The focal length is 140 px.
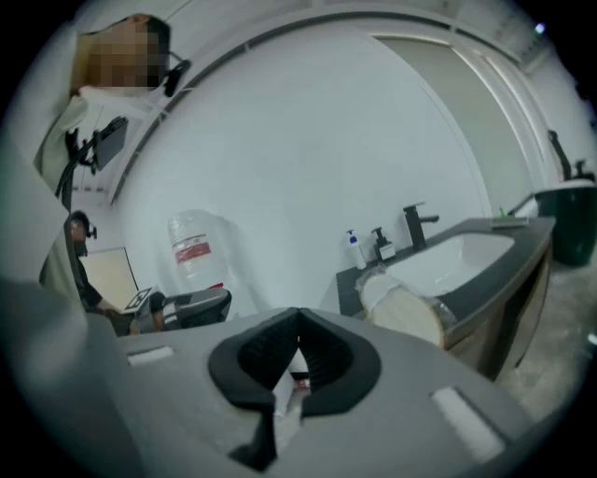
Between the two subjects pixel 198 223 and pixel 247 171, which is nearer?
pixel 198 223

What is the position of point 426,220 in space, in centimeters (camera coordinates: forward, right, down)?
(42.3, 48.4, -6.1)

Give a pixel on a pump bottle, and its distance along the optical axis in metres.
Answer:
[354,249], 0.565 metres

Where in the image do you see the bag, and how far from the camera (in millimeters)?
(409, 314), 195 millimeters

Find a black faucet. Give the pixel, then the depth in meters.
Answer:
(417, 224), 0.488 meters

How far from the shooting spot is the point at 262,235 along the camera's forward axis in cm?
71.3

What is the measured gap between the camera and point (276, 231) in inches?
27.34

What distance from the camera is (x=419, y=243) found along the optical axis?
0.494 metres

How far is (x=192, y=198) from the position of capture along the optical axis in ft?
2.667

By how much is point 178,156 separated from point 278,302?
1339mm

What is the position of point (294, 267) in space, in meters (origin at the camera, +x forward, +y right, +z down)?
(0.688, -0.025, 0.152)

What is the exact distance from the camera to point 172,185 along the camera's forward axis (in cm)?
86.7

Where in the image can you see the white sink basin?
(452, 261)

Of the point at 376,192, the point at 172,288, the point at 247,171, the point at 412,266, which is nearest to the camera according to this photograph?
the point at 412,266

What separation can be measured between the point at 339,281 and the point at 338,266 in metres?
0.116

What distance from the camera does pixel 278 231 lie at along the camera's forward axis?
693 millimetres

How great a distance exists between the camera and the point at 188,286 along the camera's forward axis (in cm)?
55.2

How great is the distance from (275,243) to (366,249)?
1.438 ft

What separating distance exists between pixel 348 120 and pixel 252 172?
0.569 m

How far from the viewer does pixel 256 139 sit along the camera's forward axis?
2.226 ft

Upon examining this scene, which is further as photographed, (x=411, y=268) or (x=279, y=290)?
(x=279, y=290)
